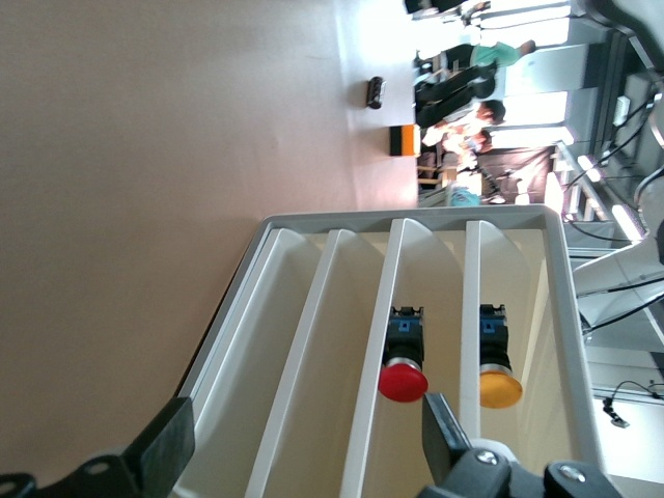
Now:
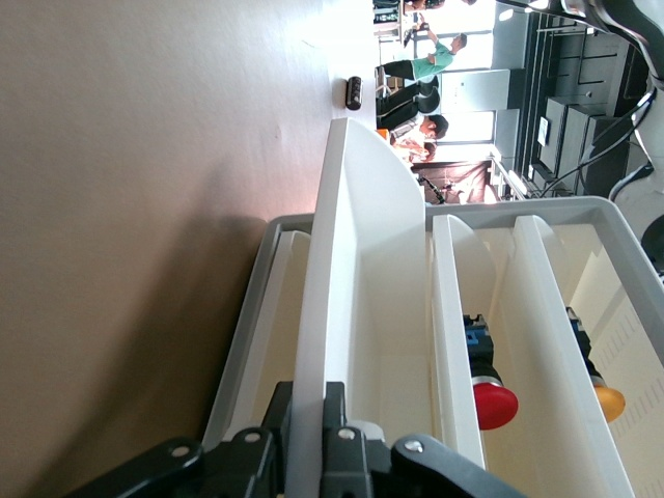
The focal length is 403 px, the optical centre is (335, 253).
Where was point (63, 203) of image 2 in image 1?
[69, 219]
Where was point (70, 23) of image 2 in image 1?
[74, 98]
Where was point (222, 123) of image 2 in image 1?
[210, 145]
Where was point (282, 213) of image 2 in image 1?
[277, 212]
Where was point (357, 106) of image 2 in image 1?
[377, 105]
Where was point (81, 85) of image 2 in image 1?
[82, 138]
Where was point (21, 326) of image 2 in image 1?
[39, 298]
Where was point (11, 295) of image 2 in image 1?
[33, 278]
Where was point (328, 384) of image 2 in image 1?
moved
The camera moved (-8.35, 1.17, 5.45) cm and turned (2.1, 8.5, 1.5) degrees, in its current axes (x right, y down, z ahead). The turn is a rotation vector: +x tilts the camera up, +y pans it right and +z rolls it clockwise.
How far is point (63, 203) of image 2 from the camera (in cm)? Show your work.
Same point in image 1: (69, 219)
Lens distortion: small
With the camera's turn undone = (69, 219) rotated by (-2.1, -8.5, -1.5) degrees = (-27, 239)
Parallax in x = -27 - 63 = -90 px
Pixels from centre = -27 - 335 = -362 px
Depth = (focal length × move right - pixels from centre × move ahead) / parallax = (403 × (-8.35) - (-362) × 5.45) / (-90) = (-3365.05 - (-1972.9)) / (-90) = -1392.15 / (-90) = 15.5 cm
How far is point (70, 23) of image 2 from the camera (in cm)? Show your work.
Same point in image 1: (74, 98)
Lens distortion: small
With the camera's turn undone = (74, 98) rotated by (-2.1, -8.5, -1.5) degrees = (-20, 106)
Parallax in x = -20 - 70 = -90 px
Pixels from centre = -20 - 335 = -355 px
Depth = (focal length × move right - pixels from centre × move ahead) / parallax = (403 × (-8.35) - (-355) × 5.45) / (-90) = (-3365.05 - (-1934.75)) / (-90) = -1430.3 / (-90) = 15.9 cm
